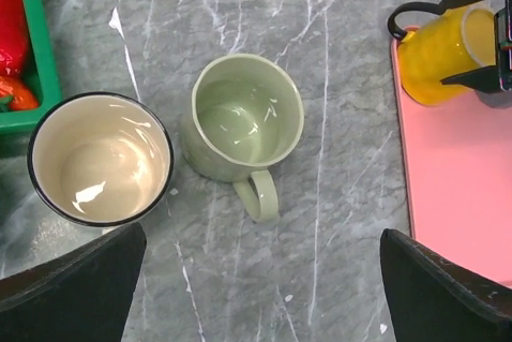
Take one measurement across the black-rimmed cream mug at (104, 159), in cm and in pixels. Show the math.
Real size ~ 8.7 cm
Opposite edges: (28, 159), (172, 159)
Apparent size = 172 - 28 = 144 px
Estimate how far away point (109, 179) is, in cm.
34.6
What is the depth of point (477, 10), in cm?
40.9
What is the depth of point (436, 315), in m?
0.096
